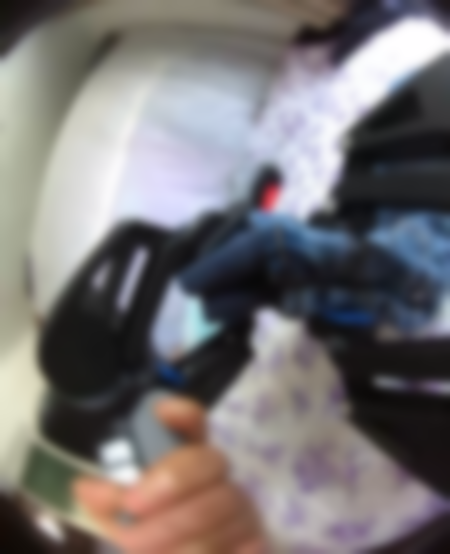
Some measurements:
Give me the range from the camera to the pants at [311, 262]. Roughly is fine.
Its depth is about 8 centimeters.

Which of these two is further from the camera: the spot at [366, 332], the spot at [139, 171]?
The spot at [139, 171] sits farther back.

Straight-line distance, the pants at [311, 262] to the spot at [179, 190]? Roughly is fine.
Approximately 89 centimeters.

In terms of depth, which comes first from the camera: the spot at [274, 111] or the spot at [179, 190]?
Should be the spot at [274, 111].

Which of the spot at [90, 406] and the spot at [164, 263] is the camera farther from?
It's the spot at [164, 263].

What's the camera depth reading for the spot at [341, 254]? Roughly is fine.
The depth is 8 centimeters.

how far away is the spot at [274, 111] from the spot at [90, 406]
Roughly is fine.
I get 95 centimeters.

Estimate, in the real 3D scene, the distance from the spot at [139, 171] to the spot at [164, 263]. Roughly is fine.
About 91 centimeters, straight-line.

